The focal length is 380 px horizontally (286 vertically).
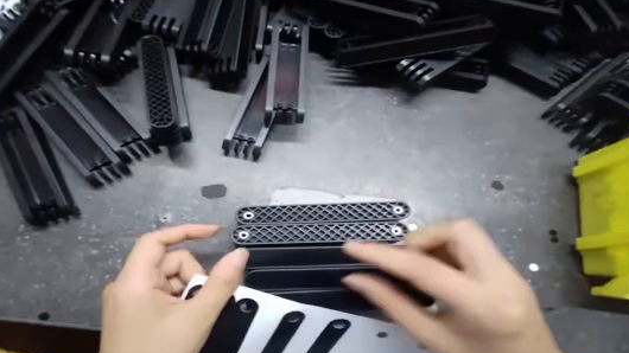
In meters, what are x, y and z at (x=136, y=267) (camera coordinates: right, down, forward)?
(-0.107, 0.071, 0.213)

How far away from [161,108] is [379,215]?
199mm

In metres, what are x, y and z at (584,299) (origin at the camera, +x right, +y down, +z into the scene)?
(0.226, 0.137, 0.321)

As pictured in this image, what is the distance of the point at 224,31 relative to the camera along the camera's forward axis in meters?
0.351

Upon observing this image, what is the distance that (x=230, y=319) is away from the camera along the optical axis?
0.778ft

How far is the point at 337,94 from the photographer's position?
0.383m

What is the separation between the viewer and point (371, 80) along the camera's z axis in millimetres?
395

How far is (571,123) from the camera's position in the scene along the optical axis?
0.397 m

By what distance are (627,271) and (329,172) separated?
24.3cm

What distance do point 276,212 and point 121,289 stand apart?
125 millimetres

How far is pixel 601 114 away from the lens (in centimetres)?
39.4

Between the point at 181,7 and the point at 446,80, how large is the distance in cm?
26.3

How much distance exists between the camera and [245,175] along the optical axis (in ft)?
1.084

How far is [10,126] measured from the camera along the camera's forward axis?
12.38 inches

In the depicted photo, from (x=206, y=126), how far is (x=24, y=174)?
0.160 meters

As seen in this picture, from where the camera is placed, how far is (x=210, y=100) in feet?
1.187

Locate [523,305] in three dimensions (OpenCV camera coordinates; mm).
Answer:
(100, 82, 180)
